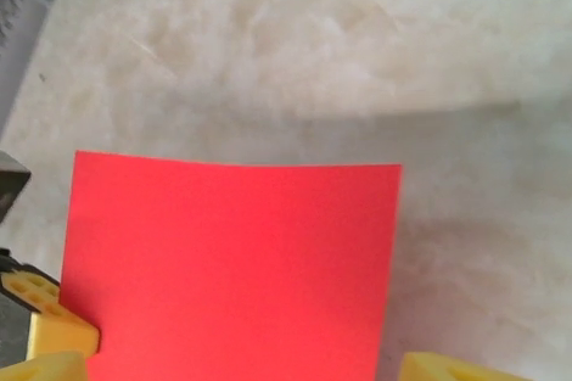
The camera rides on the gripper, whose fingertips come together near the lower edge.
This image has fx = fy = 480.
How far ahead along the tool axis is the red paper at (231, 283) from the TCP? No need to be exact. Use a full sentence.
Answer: In the pointing direction, the distance still to close between the jaws and the red paper is 0.11 m.
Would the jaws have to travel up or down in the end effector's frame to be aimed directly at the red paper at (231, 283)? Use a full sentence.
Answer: In the gripper's own frame, pointing straight at the red paper at (231, 283) requires the gripper to move down.
